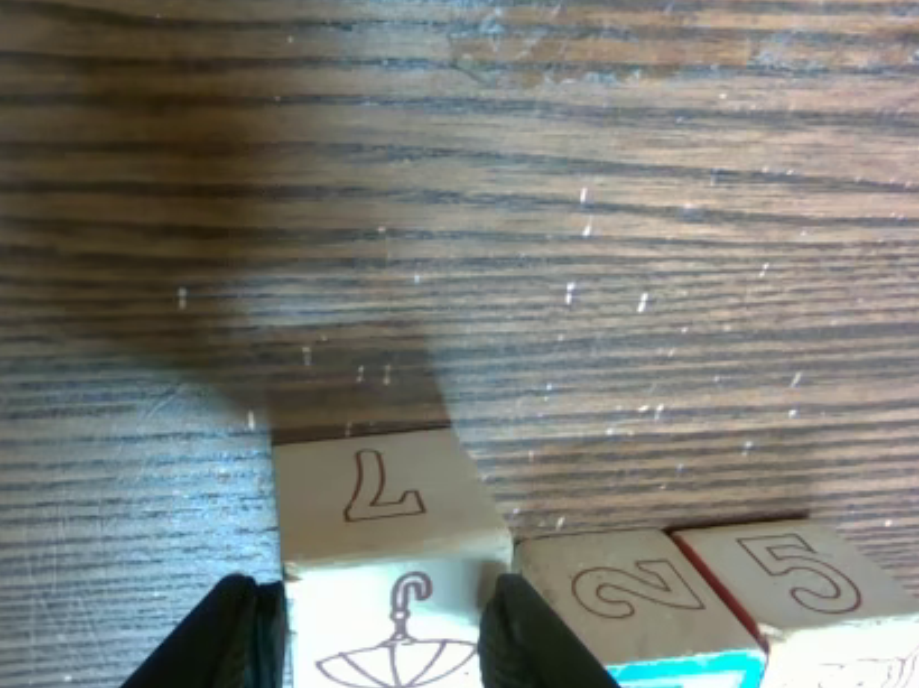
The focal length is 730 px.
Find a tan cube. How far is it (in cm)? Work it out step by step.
Position in the image: (393, 527)
Edges: (288, 582), (507, 564)
Apparent size = √((507 − 288)² + (582 − 564)²) = 220 px
True size ≈ 2.8 cm
Distance from the camera = focal length × true size ÷ apparent size = 730 × 2.8 ÷ 220 = 9.3 cm
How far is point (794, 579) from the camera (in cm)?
12.3
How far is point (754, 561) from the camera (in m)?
0.13
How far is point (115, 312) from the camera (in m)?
0.10
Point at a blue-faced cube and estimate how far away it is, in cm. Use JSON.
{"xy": [617, 581], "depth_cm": 12.4}
